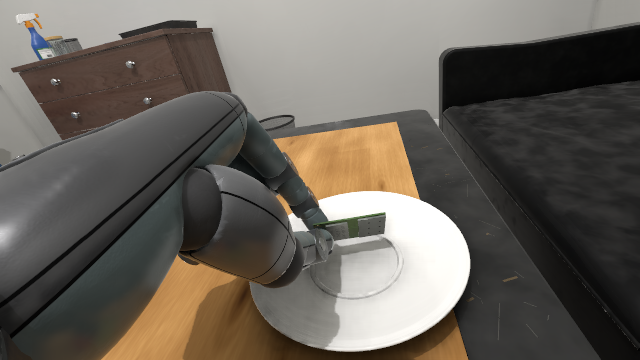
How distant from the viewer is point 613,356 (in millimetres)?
302

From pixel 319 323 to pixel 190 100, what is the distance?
0.431 ft

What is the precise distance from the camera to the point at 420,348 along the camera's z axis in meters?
0.150

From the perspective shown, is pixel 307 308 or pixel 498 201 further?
pixel 498 201

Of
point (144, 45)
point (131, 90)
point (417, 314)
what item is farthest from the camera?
point (131, 90)

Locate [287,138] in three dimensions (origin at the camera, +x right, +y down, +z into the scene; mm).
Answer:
(-60, -77, 520)

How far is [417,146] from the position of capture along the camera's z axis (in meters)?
0.377

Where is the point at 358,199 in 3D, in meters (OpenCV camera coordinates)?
(0.035, 0.018, 0.257)

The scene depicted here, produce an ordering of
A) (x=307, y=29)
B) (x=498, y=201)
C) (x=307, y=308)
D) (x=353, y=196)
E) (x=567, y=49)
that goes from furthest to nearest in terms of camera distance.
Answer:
(x=307, y=29) → (x=567, y=49) → (x=498, y=201) → (x=353, y=196) → (x=307, y=308)

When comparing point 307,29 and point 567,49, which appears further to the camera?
point 307,29

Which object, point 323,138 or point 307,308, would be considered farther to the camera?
point 323,138

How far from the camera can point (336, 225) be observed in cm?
19.6

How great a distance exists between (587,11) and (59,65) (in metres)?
2.544

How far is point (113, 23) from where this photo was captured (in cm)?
166.0

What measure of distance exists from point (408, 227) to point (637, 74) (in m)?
1.121

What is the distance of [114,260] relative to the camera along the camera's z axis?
0.187 feet

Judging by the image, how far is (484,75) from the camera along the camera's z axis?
0.889m

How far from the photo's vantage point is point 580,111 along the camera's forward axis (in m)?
0.683

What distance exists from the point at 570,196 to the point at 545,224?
63mm

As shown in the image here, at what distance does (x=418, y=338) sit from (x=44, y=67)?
198.3 centimetres

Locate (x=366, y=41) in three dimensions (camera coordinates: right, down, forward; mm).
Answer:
(251, -749, 1512)

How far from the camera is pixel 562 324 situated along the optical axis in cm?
14.6

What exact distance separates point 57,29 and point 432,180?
2436 millimetres
